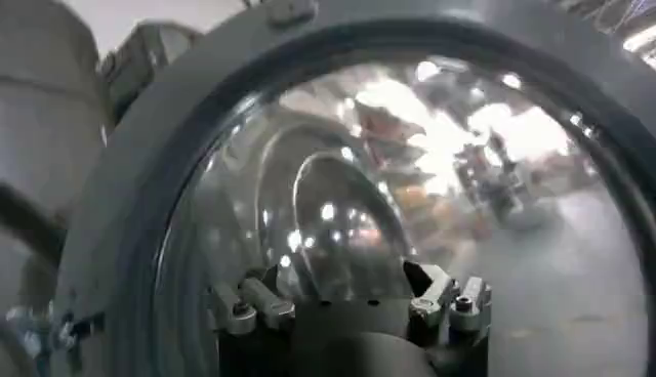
1. Guess how far the spot at (65,72) is from the lens. Answer in m.
Roughly 0.394 meters from the viewpoint.
2. Determine whether the spot at (50,79) is located at a distance greater than 0.6 meters from the camera.
No
3. How far off is the spot at (39,42) from whoever took this picture in m?
0.383 meters or so.
4. So how far away from us is the spot at (18,346) in this picture in m?
I'd say 0.259 meters.
5. distance camera the spot at (22,90)
Answer in m.
Roughly 0.348 meters from the viewpoint.
6. distance from camera to the spot at (3,181) in m?
The camera is 0.284 meters from the spot at (3,181).
